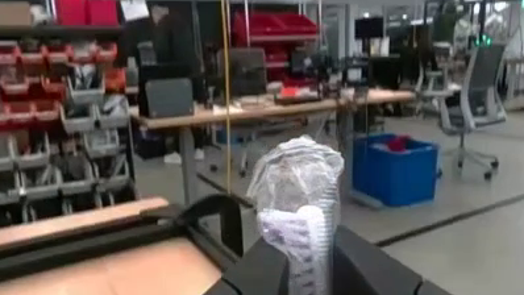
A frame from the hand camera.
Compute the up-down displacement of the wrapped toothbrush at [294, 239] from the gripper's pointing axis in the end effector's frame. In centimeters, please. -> up by 0.8
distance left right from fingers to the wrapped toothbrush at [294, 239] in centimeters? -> left by 0.4
